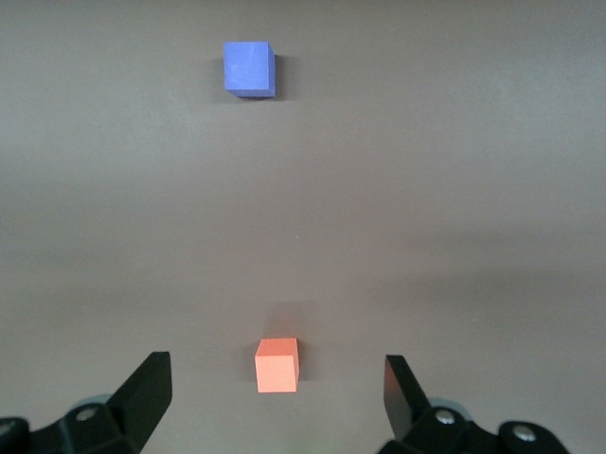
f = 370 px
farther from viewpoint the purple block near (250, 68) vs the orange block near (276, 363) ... orange block
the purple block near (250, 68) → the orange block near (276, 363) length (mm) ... 435
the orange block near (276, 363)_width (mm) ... 68
